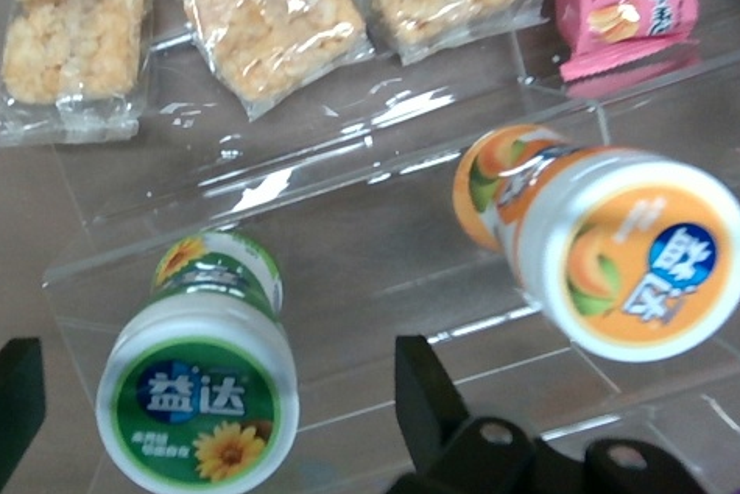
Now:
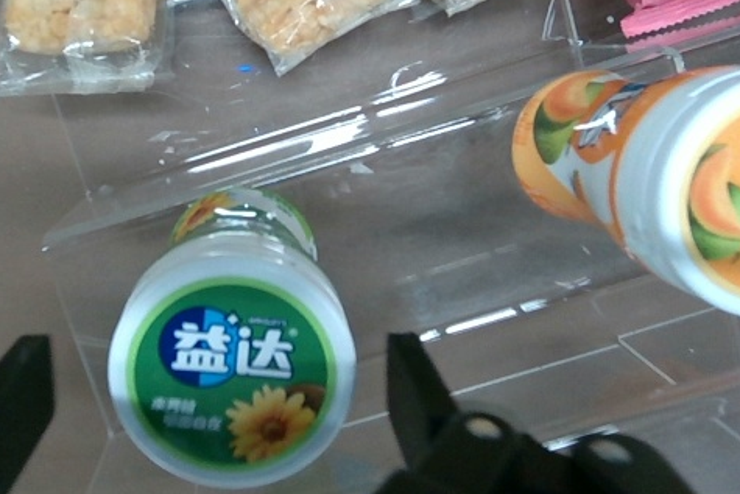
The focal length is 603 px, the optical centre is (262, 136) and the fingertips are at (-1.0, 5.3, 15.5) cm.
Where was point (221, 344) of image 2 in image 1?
[186, 389]
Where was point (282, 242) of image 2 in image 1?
[243, 297]
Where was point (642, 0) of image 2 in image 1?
[577, 49]
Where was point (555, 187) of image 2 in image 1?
[485, 233]
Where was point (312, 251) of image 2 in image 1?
[276, 289]
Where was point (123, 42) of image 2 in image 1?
[109, 95]
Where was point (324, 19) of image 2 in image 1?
[290, 70]
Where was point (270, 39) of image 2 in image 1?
[242, 89]
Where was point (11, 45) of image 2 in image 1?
[9, 102]
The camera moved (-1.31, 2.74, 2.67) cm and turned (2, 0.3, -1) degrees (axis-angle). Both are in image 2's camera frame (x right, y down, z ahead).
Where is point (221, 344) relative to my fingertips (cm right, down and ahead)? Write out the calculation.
In image 1: (186, 389)
Lens distortion: small
Corrected for the turn = (186, 389) rotated by (-2, -0.3, 1) degrees = (177, 413)
Disparity in y = 413 - 344 = 69 px
Pixels from centre = 413 - 136 = 277 px
Depth = (focal length × move down - pixels from centre × move ahead) / disparity = (603 × 2.74 - 277 × 2.67) / 69 = (1652.22 - 739.59) / 69 = 912.63 / 69 = 13.2 cm
Right of the camera = (x - centre x) × depth / focal length = (221 - 262) × 13.2 / 603 = -0.9 cm
Down from the camera = (y - centre y) × depth / focal length = (344 - 136) × 13.2 / 603 = 4.6 cm
From the fingertips = (right, down, depth) - fingertips = (-0.9, 4.6, 13.2) - (-1.0, 5.3, 15.5) = (0.1, -0.7, -2.3) cm
Between the fingers? maybe
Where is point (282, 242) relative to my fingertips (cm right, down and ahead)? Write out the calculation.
In image 1: (243, 297)
Lens distortion: small
Corrected for the turn = (243, 297) rotated by (-2, -0.3, 1) degrees = (237, 319)
Disparity in y = 319 - 242 = 77 px
Pixels from centre = 319 - 136 = 183 px
Depth = (focal length × move down - pixels from centre × move ahead) / disparity = (603 × 2.74 - 183 × 2.67) / 77 = (1652.22 - 488.61) / 77 = 1163.61 / 77 = 15.1 cm
Right of the camera = (x - centre x) × depth / focal length = (282 - 262) × 15.1 / 603 = 0.5 cm
Down from the camera = (y - centre y) × depth / focal length = (242 - 136) × 15.1 / 603 = 2.7 cm
From the fingertips = (right, down, depth) - fingertips = (0.5, 2.7, 15.1) - (-1.0, 5.3, 15.5) = (1.5, -2.6, -0.4) cm
Between the fingers? no
